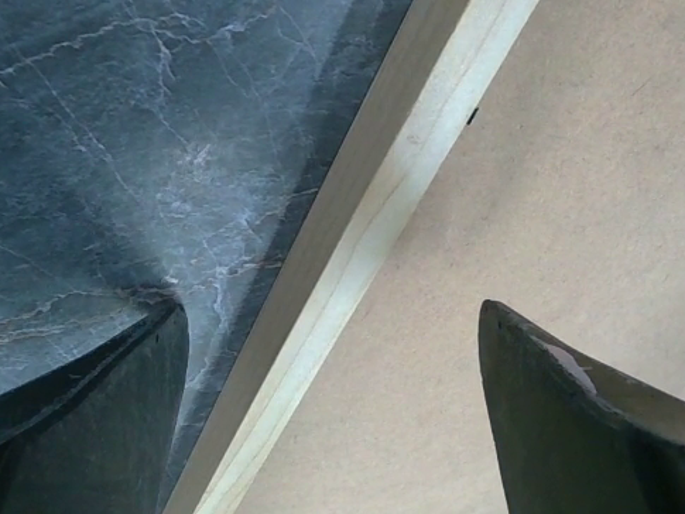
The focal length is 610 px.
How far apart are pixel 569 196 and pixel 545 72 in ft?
0.155

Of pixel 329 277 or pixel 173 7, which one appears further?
pixel 329 277

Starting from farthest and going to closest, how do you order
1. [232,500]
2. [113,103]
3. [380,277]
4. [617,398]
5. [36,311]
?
1. [232,500]
2. [380,277]
3. [36,311]
4. [113,103]
5. [617,398]

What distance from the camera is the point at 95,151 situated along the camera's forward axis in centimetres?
11.2

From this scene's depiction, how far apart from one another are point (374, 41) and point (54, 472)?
0.092 m

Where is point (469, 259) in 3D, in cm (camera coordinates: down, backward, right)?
(0.0, -17.2, 3.6)

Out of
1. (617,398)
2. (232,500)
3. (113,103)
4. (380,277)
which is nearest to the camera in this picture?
(617,398)

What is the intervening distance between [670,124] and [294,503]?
0.180 m

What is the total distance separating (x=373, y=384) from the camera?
0.196m

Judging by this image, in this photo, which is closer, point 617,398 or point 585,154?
point 617,398

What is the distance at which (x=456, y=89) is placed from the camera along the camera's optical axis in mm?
124

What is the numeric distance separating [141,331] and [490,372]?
0.243 feet

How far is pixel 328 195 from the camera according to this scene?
0.139m

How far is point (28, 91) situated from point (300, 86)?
4.9cm

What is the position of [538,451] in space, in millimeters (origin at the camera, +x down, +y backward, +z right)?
(32, -103, 33)

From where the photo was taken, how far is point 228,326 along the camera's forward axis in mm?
160

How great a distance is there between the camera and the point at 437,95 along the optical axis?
122 mm

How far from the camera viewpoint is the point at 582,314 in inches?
8.86

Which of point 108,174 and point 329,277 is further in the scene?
point 329,277

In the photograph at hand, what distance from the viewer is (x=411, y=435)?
234 millimetres

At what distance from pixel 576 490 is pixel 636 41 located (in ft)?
0.346

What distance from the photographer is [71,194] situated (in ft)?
0.381

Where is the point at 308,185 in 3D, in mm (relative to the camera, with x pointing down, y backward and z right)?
(-16, -138, -8)
